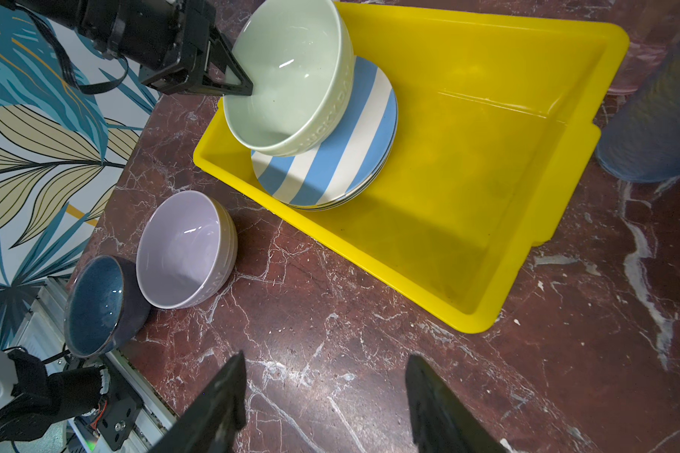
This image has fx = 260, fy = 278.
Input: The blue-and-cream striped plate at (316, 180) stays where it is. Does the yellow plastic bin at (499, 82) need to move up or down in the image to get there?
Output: down
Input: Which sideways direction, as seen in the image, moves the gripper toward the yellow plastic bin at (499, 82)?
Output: right
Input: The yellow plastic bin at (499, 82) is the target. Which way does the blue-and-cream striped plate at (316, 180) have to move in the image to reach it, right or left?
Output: right
